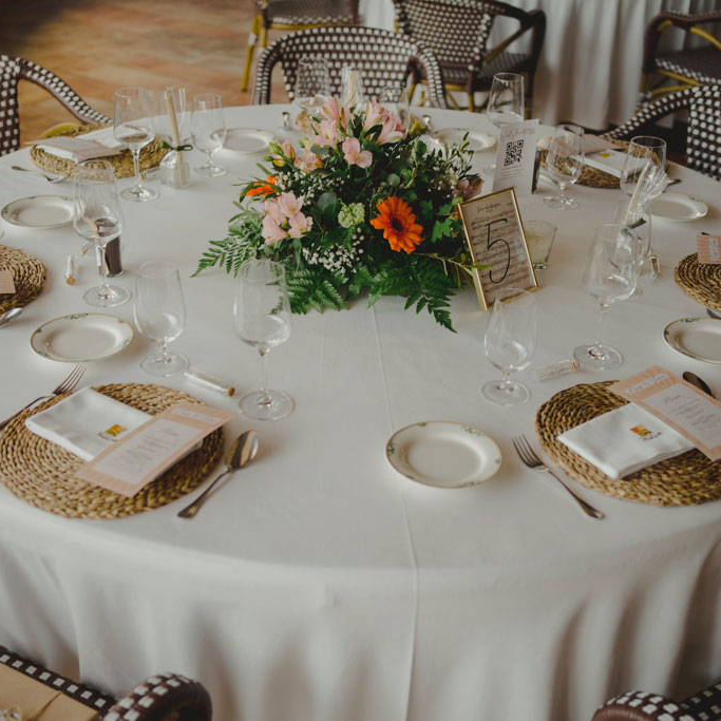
[request] camera to the woven rattan placemat at (59, 465) distance pls
[A] 5.4 ft [B] 2.6 ft [C] 1.3 ft
[reply] A
[request] What distance separates pixel (63, 340) from the camera?
[A] 6.3 ft [B] 3.7 ft
[reply] A
[request] How far is the folded white napkin at (625, 441) from where the picture was taken?
[A] 9.8 ft [B] 3.3 ft [C] 5.7 ft
[reply] C
[request] From the wine glass at (263, 329), how far is the woven rattan placemat at (59, 465)?
[A] 2.1 ft [B] 1.1 ft
[reply] B
[request] What depth does the camera see the paper name card at (152, 448) at?
[A] 10.0 ft [B] 18.1 ft [C] 33.0 ft [D] 5.5 ft
[reply] D
[request] Quick one: depth of the wine glass at (263, 329)?
[A] 5.7 ft [B] 8.5 ft
[reply] A
[request] Could you estimate how much farther pixel (109, 215) is from the camera than pixel (519, 596)?
[A] 1.6 ft [B] 3.2 ft
[reply] A
